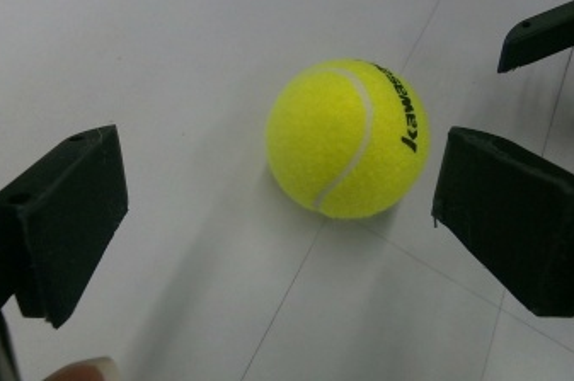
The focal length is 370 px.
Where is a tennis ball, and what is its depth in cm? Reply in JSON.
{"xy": [348, 135], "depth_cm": 13.0}
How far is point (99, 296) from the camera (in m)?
0.15
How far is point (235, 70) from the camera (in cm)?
21.2
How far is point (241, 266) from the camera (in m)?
0.17
